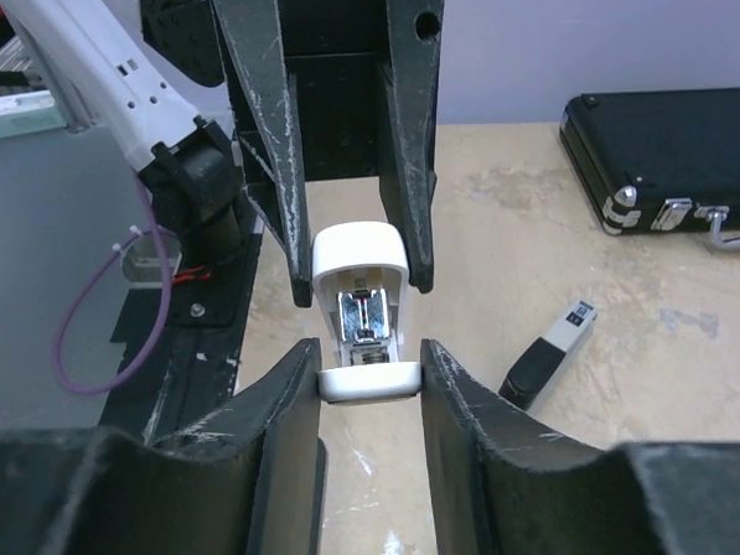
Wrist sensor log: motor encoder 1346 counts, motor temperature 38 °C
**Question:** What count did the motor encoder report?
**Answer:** The motor encoder reported 1346 counts.

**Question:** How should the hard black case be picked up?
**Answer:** Make sure its latches are closed, then lift it by its handle.

**Question:** Say the depth of the surface at <223, 387>. [centimeters] Tell me briefly.
**Answer:** Roughly 44 cm from the viewpoint.

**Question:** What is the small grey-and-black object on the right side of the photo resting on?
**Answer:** The beige tabletop

**Question:** Does the camera see the surface at <648, 375> from a shorter distance than the metal magazine at pixel <365, 316>?
**Answer:** no

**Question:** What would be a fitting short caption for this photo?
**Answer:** Two grippers holding a white device

